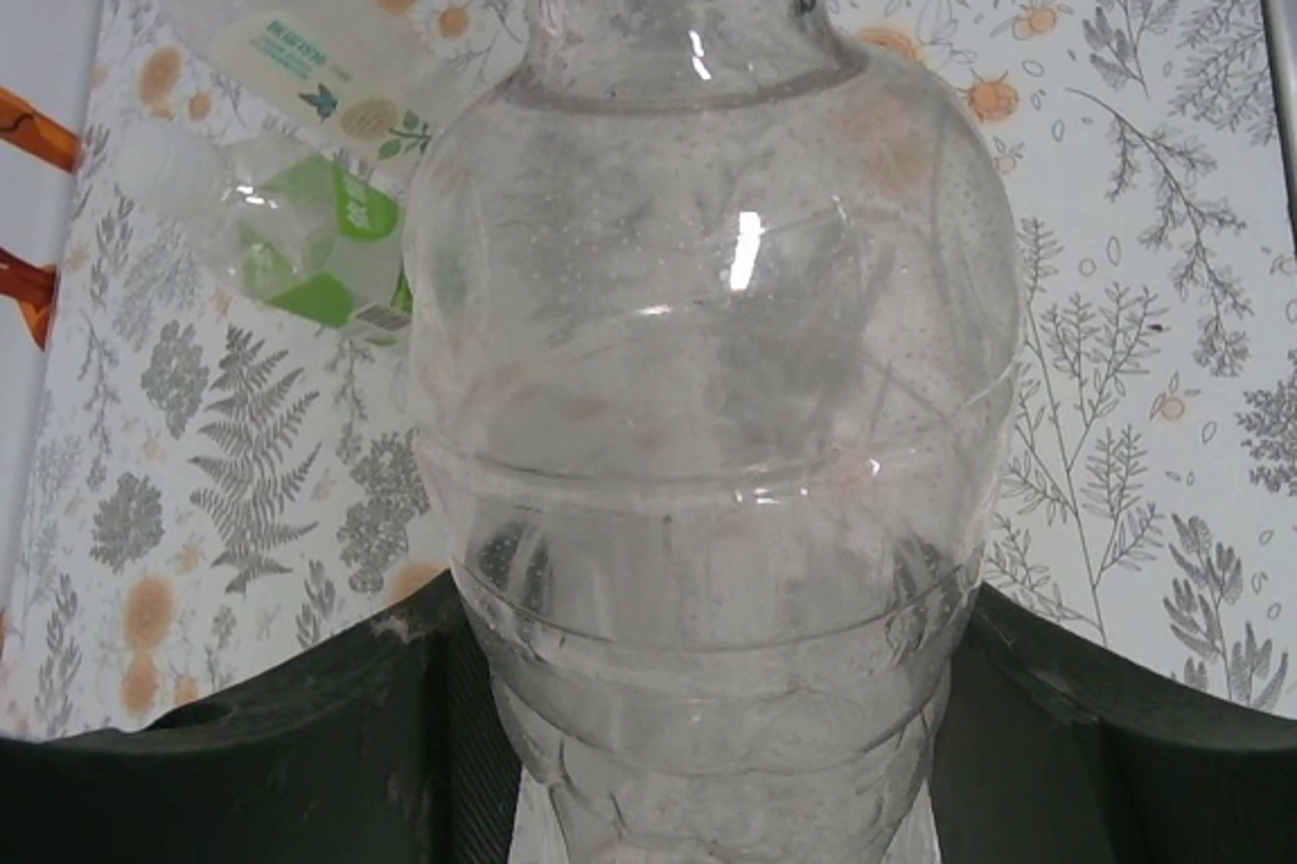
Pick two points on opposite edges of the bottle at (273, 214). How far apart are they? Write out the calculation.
Actual size: about 6.6 cm
Endpoints: (243, 293), (300, 143)
Size in the image = sqrt((300 - 243)^2 + (293 - 143)^2) = 160 px
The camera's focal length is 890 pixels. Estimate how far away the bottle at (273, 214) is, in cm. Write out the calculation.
Distance = focal length * actual size / size in the image = 890 * 6.6 / 160 = 36.7 cm
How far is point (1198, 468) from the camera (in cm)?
31.1
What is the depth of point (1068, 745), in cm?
7.1
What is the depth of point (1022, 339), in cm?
33.9
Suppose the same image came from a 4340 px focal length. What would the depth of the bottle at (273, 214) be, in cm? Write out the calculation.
Distance = focal length * actual size / size in the image = 4340 * 6.6 / 160 = 179.0 cm
